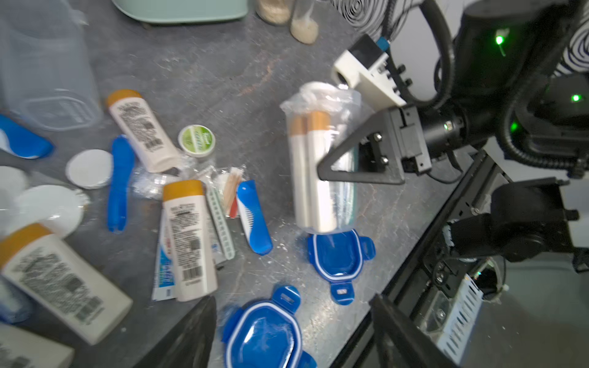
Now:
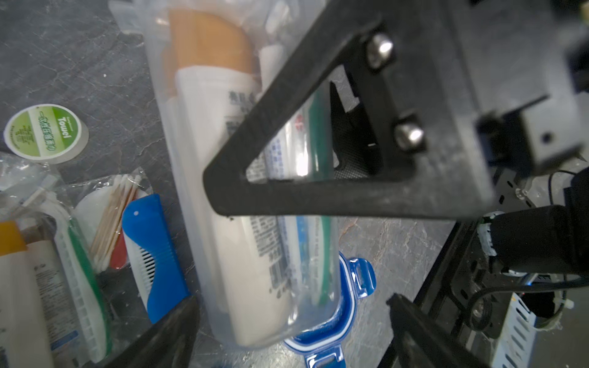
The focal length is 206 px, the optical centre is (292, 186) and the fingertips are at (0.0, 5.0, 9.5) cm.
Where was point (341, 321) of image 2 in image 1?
[354, 266]
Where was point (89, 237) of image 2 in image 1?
[221, 197]
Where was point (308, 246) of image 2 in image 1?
[346, 197]
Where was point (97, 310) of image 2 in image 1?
[228, 234]
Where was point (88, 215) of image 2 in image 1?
[219, 186]
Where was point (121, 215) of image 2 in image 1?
[234, 188]
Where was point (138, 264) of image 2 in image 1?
[244, 215]
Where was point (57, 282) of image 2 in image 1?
[210, 216]
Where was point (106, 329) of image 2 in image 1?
[233, 244]
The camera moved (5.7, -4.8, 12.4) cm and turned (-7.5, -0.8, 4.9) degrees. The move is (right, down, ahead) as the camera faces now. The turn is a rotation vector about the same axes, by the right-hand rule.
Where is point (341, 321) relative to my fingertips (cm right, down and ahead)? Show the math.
In image 1: (354, 266)
Lens distortion: small
With the camera's turn undone = (354, 266) rotated by (7.5, 0.8, -4.9) degrees = (360, 231)
Parallax in y = 231 − 321 = -90 px
Pixels from centre = 231 − 186 = 45 px
Depth = (focal length × move down − pixels from centre × move ahead) ÷ parallax = (206 × (-4.8) − 45 × 12.4) ÷ (-90) = (-988.8 − 558) ÷ (-90) = -1546.8 ÷ (-90) = 17.2 cm
Right of the camera ≈ 4.1 cm
Down from the camera ≈ 10.6 cm
From the fingertips = (right, down, depth) − fingertips = (4.1, 10.6, 17.2) − (0.0, 5.0, 9.5) = (4.1, 5.6, 7.7) cm
Between the fingers? no
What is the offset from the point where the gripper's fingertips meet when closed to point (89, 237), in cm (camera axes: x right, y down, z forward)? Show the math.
In image 1: (221, 197)
Lens distortion: small
With the camera's turn undone = (221, 197) rotated by (7.5, 0.8, -4.9) degrees = (224, 176)
Parallax in x = 224 − 89 = 135 px
Pixels from centre = 224 − 292 = -68 px
Depth = (focal length × move right − pixels from centre × move ahead) ÷ parallax = (206 × 5.7 − (-68) × 12.4) ÷ 135 = (1174.2 − (-843.2)) ÷ 135 = 2017.4 ÷ 135 = 14.9 cm
Right of the camera ≈ -14.8 cm
Down from the camera ≈ 3.4 cm
From the fingertips = (right, down, depth) − fingertips = (-14.8, 3.4, 14.9) − (0.0, 5.0, 9.5) = (-14.8, -1.6, 5.4) cm
Between the fingers? no
